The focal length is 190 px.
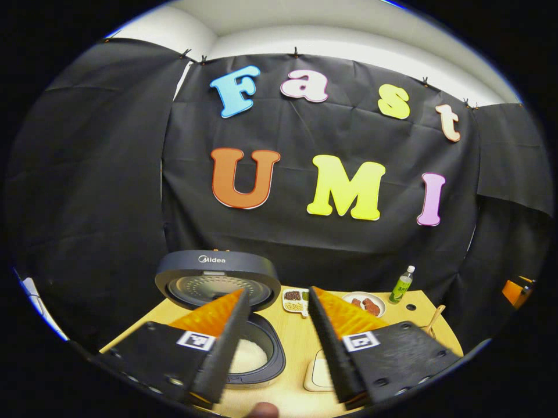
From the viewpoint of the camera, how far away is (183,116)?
0.734 m

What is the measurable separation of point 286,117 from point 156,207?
771 millimetres

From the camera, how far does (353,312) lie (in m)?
0.094

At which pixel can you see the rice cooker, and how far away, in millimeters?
(271, 345), 277 millimeters

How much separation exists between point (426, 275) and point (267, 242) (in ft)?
2.755

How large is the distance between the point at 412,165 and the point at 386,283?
2.195ft

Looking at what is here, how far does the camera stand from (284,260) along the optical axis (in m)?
0.814

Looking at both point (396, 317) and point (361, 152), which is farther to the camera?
point (361, 152)

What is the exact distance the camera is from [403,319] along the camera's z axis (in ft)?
1.460

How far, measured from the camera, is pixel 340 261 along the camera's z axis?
77.9 cm

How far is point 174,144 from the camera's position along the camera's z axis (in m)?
0.755

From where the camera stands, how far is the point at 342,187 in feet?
2.498

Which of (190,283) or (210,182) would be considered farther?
(210,182)

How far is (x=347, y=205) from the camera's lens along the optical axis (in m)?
0.767

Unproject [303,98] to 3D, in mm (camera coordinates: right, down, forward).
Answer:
(108, -572, 704)

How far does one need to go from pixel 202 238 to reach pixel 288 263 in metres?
0.430

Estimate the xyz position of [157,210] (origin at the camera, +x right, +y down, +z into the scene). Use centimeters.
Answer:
(-59.4, 0.6, 77.0)

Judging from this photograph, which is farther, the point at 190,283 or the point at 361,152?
the point at 361,152
